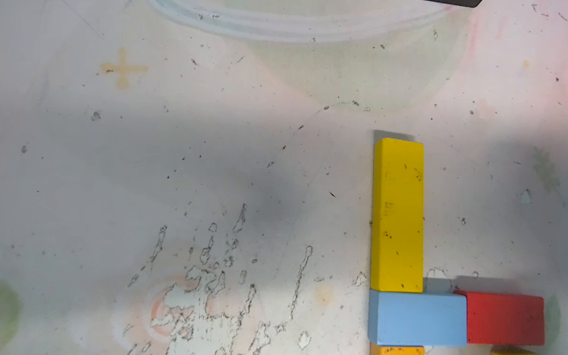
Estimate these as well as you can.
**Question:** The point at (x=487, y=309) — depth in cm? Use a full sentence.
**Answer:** Looking through the camera, the point at (x=487, y=309) is about 18.2 centimetres away.

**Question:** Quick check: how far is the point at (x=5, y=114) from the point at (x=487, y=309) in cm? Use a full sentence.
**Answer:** Measured in 3D, the distance from the point at (x=5, y=114) to the point at (x=487, y=309) is 29.3 centimetres.

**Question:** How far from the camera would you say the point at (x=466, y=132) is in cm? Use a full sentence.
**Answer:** The image puts the point at (x=466, y=132) at a depth of 21.7 centimetres.

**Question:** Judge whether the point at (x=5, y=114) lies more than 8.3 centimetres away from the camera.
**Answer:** yes

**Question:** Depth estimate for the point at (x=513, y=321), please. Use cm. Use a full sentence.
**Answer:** Along the camera's viewing axis, the point at (x=513, y=321) is 18.2 centimetres out.

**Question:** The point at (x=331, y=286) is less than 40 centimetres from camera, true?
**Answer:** yes

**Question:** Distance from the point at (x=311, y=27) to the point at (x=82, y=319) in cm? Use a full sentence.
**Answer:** The segment joining the point at (x=82, y=319) and the point at (x=311, y=27) has a length of 20.7 centimetres.

